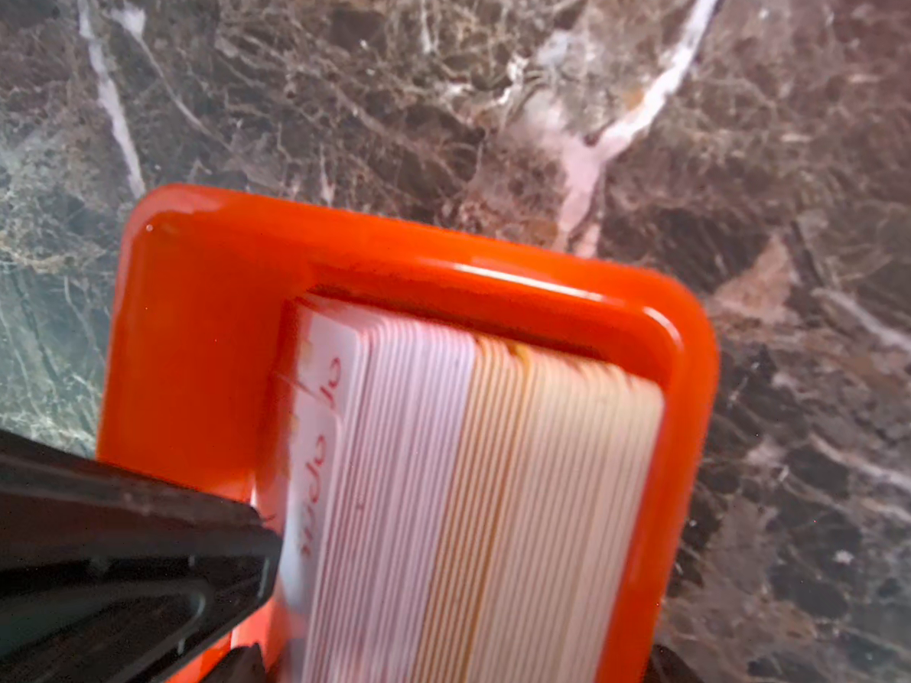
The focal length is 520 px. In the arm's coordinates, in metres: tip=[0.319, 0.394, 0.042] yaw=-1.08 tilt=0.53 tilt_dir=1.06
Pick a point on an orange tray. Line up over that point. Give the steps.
Orange tray: at (199, 291)
Spot straight below the gripper: (439, 676)
Gap right in the picture: about -0.044 m
Gap up in the picture: about 0.067 m
Picture right, in the arm's axes = (cos(yaw), sin(yaw)) = (cos(-1.08), sin(-1.08)) = (0.471, -0.882)
Picture up, in the arm's axes = (-sin(yaw), cos(yaw)) = (0.882, 0.471)
Move = gap right * picture right + gap up * picture up = -0.044 * (0.471, -0.882) + 0.067 * (0.882, 0.471) = (0.038, 0.070) m
New position = tip + move = (0.319, 0.394) + (0.038, 0.070) = (0.357, 0.464) m
Length of the move = sqrt(0.038^2 + 0.070^2) = 0.080 m
Already lined up (within 0.02 m)? 0.080 >= 0.02, so no
